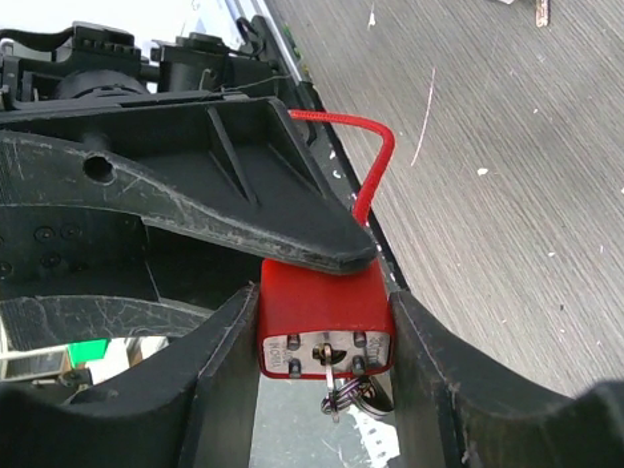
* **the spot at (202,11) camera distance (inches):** 30
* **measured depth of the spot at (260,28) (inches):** 24
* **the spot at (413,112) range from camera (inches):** 17
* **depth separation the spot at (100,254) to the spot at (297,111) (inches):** 14
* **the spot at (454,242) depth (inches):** 16
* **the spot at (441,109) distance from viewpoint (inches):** 16
